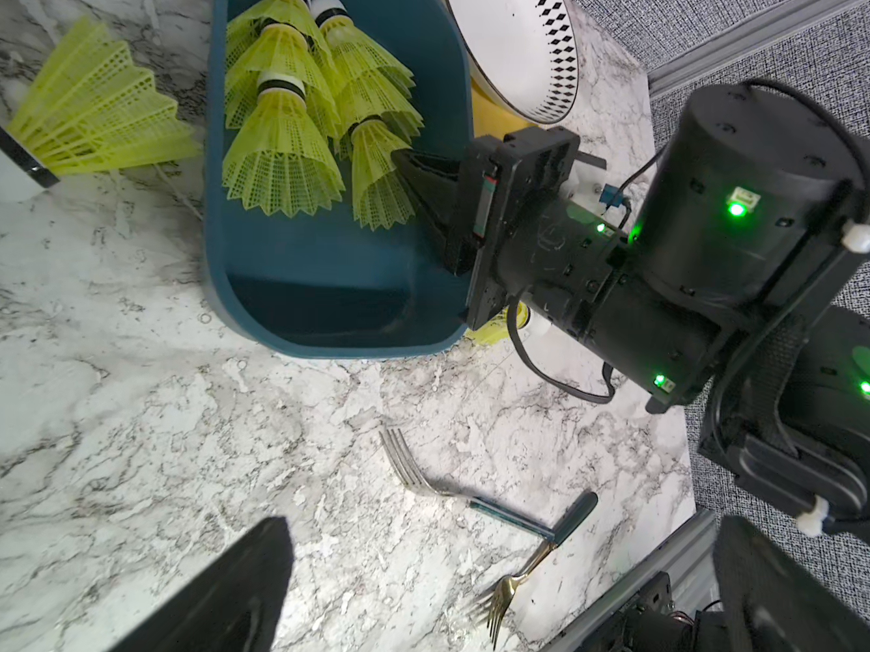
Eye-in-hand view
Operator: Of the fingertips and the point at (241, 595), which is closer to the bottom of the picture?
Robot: The point at (241, 595) is closer to the bottom edge than the fingertips.
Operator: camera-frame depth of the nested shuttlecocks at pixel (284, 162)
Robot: Approximately 23.1 centimetres.
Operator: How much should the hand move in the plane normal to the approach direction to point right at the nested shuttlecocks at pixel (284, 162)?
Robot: Translate 11.1 centimetres to the left and 4.0 centimetres up.
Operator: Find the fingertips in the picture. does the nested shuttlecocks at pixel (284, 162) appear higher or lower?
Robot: The nested shuttlecocks at pixel (284, 162) is higher in the picture.
